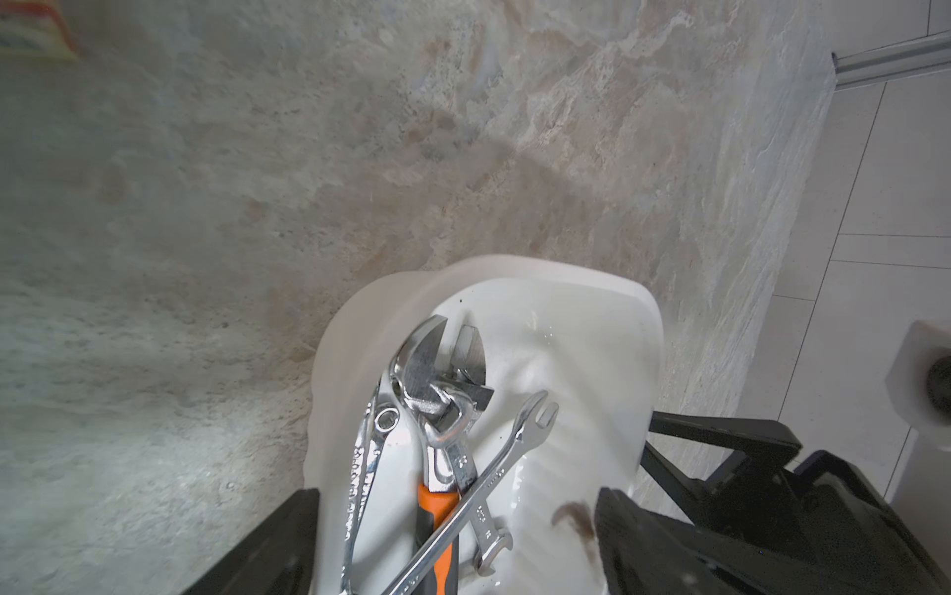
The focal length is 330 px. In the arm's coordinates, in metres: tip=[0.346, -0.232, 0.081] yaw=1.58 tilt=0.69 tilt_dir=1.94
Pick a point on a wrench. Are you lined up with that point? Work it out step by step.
Wrench: at (533, 426)
Spot straight below the gripper: (392, 415)
Offset right in the picture ≈ 0.078 m
Offset up in the picture ≈ -0.032 m
Picture right, in the arm's axes = (cos(yaw), sin(yaw)) = (cos(1.58), sin(1.58)) = (-0.009, 1.000)
Picture up, in the arm's axes = (-sin(yaw), cos(yaw)) = (-1.000, -0.009)
Move = offset right × picture right + offset up × picture up = 0.078 × (-0.009, 1.000) + (-0.032) × (-1.000, -0.009) = (0.031, 0.078) m
Target = tip + move = (0.346, -0.232) + (0.031, 0.078) = (0.377, -0.154) m
Length of the move = √(0.031² + 0.078²) = 0.084 m
Lined up (within 0.02 m)? 0.084 ≥ 0.02, so no
